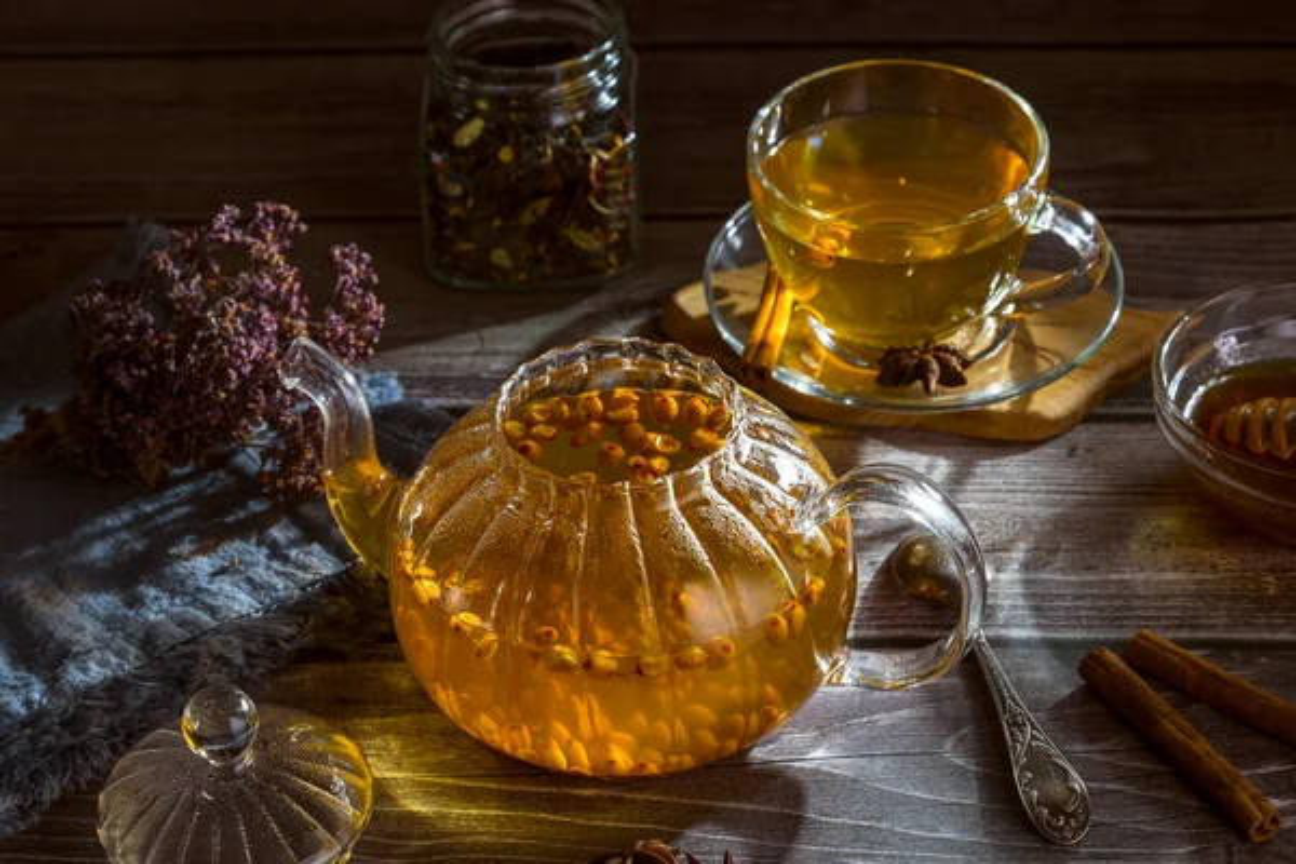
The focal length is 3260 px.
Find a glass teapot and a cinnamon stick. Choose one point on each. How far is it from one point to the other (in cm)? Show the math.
Glass teapot: at (625, 560), depth ≈ 92.1 cm
Cinnamon stick: at (1180, 744), depth ≈ 95.7 cm
Gap across the image ≈ 17.2 cm
Depth gap = 95.7 − 92.1 = 3.6 cm
Straight-line distance = √(gap across the image² + depth gap²) = √(17.2² + 3.6²) = 17.6 cm
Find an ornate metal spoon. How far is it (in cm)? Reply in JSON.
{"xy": [1020, 726], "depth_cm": 96.5}
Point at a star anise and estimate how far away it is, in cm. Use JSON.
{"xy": [923, 368], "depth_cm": 108.0}
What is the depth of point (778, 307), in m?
1.105
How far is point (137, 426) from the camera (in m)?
1.039
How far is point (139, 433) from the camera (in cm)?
103.9
